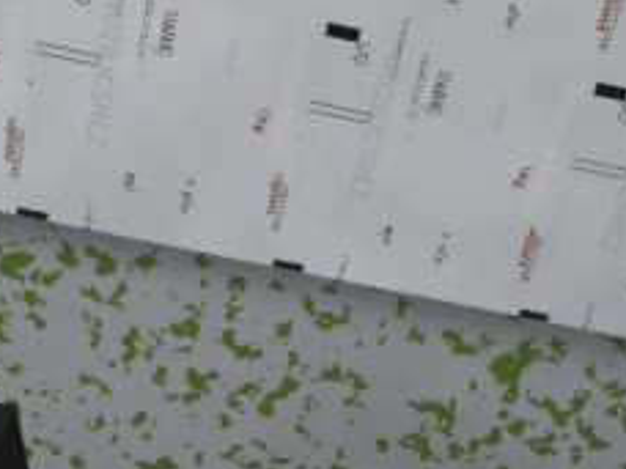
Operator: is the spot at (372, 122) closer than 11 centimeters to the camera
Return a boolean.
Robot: False
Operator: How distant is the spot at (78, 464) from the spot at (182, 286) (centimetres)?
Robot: Roughly 5.9 centimeters.
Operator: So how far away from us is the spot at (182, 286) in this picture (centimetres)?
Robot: 26.6 centimeters, roughly.
